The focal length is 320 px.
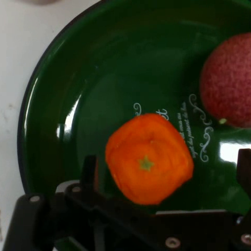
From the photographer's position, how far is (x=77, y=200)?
4.97 inches

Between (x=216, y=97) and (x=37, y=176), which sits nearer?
(x=216, y=97)

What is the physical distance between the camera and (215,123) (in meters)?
0.238

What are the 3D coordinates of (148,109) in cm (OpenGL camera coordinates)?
(1.7, 1.3, -24.2)

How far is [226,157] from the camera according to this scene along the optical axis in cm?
23.6

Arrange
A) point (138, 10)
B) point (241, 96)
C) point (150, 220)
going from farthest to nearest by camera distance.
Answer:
point (138, 10) > point (241, 96) > point (150, 220)

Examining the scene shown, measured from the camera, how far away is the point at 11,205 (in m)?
0.248

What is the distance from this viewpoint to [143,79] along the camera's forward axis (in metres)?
0.244

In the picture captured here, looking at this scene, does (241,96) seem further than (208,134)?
No

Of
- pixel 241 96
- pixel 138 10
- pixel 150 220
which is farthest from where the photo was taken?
pixel 138 10

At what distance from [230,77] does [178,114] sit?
6.1 centimetres

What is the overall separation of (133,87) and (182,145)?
66mm

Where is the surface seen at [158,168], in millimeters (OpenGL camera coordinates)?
(20, -26, -194)

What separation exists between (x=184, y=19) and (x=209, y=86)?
0.214 feet

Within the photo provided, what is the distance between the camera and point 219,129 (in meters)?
0.238

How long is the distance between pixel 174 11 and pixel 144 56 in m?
0.038

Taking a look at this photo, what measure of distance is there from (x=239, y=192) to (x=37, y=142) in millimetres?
152

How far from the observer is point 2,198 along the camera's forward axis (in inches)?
9.79

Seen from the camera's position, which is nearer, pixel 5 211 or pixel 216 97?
pixel 216 97

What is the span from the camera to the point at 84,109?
246mm

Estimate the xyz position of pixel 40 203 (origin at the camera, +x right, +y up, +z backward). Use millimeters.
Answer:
(-33, -31, -124)

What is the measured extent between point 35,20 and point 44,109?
7.9 centimetres

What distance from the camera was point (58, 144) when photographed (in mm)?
244
